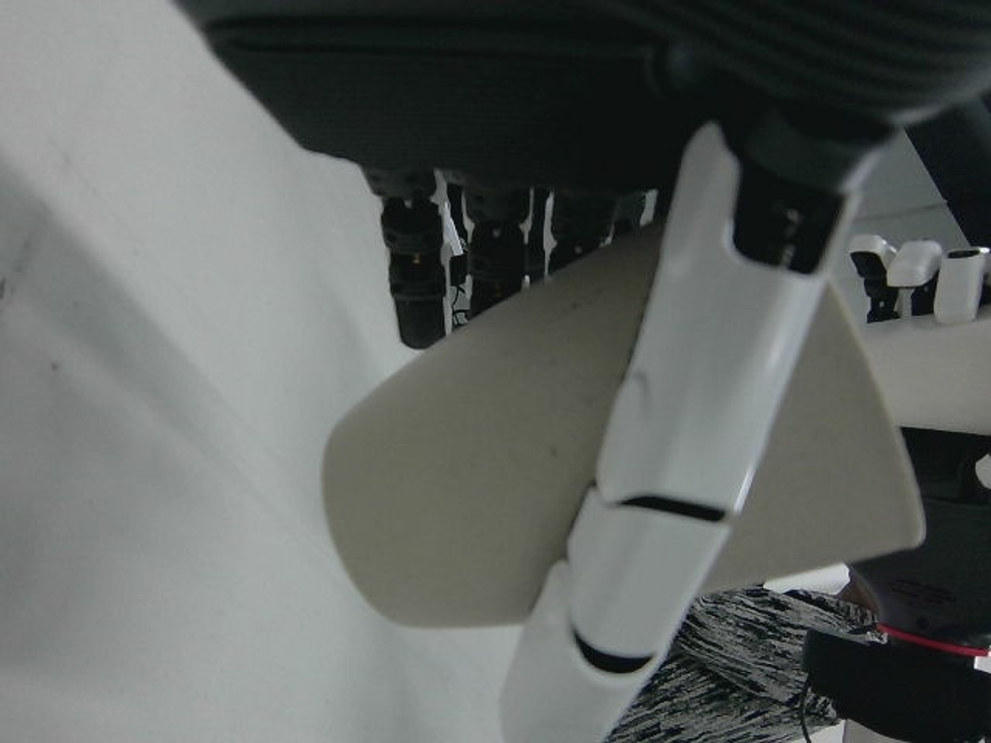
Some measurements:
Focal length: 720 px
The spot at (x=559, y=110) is seven inches above the work surface.
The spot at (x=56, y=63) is zero inches above the work surface.
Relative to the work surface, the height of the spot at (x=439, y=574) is six inches.
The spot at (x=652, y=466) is seven inches above the work surface.
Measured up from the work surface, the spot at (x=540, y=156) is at seven inches.
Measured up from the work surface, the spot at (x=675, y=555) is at seven inches.
